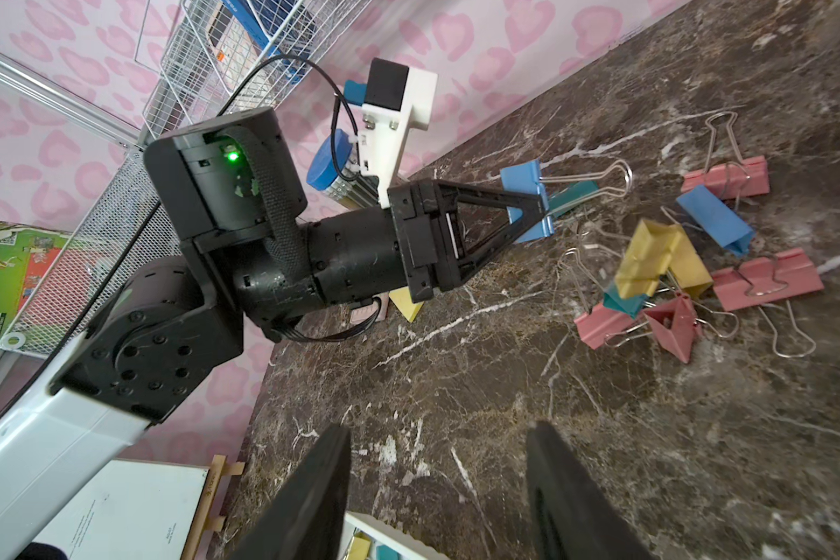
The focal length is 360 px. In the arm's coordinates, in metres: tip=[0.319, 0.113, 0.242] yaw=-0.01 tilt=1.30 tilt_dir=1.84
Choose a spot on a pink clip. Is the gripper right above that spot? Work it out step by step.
Pink clip: pixel (782, 275)
Going straight down, the gripper lands at: (701, 522)
Error right in the image: about 0.099 m
Error up in the image: about 0.110 m
Image right, in the arm's axes = (cos(yaw), sin(yaw)) = (cos(-0.01), sin(-0.01)) = (1.000, -0.010)
Image up, in the arm's axes = (-sin(yaw), cos(yaw)) = (0.010, 1.000)
Move = error right * image right + error up * image up = 0.099 * (1.000, -0.010) + 0.110 * (0.010, 1.000) = (0.100, 0.109) m
Goal = tip + move = (0.319, 0.113) + (0.100, 0.109) = (0.419, 0.222) m
Length of the move = sqrt(0.100^2 + 0.109^2) = 0.148 m
Lined up (within 0.02 m)? 0.148 >= 0.02, so no
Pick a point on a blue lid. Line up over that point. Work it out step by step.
Blue lid: pixel (322, 175)
Going straight down, the gripper lands at: (701, 522)
Error right in the image: about -0.180 m
Error up in the image: about 0.269 m
Image right, in the arm's axes = (cos(yaw), sin(yaw)) = (cos(-0.01), sin(-0.01)) = (1.000, -0.010)
Image up, in the arm's axes = (-sin(yaw), cos(yaw)) = (0.010, 1.000)
Move = error right * image right + error up * image up = -0.180 * (1.000, -0.010) + 0.269 * (0.010, 1.000) = (-0.177, 0.271) m
Goal = tip + move = (0.319, 0.113) + (-0.177, 0.271) = (0.142, 0.384) m
Length of the move = sqrt((-0.177)^2 + 0.271^2) = 0.324 m
Lined up before moving (within 0.02 m)? 0.324 >= 0.02, so no
